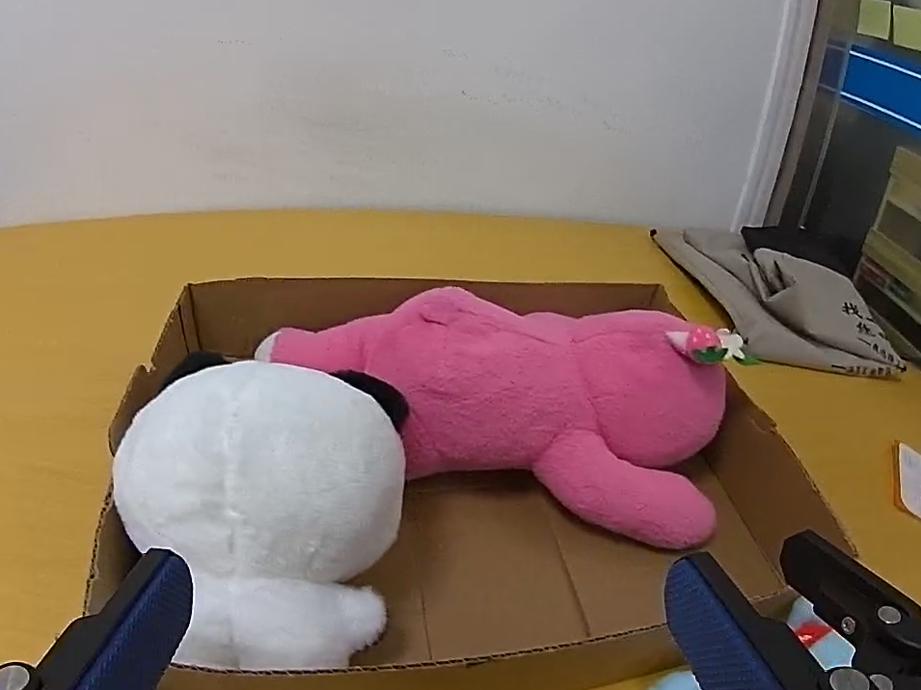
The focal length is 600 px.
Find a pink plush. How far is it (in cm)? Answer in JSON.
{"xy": [594, 404], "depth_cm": 40.7}
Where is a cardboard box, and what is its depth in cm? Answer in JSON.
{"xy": [514, 600], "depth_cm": 35.6}
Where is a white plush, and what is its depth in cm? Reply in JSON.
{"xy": [268, 474], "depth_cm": 26.0}
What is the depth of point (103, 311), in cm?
58.9
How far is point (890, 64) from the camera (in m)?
0.668
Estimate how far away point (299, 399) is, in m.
0.288
